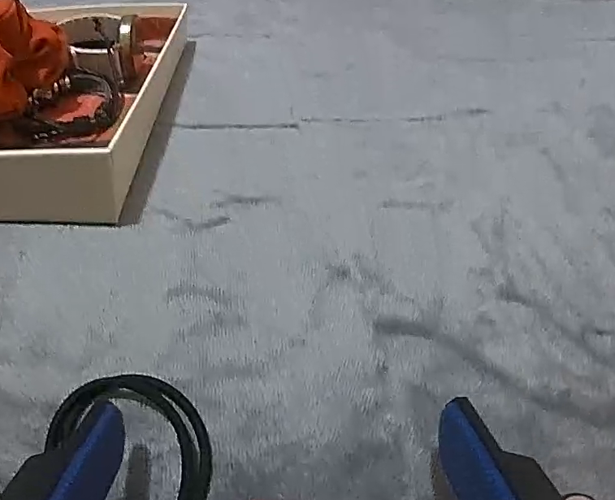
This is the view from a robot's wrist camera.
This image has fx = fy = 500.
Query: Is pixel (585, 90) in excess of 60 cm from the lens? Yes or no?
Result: no
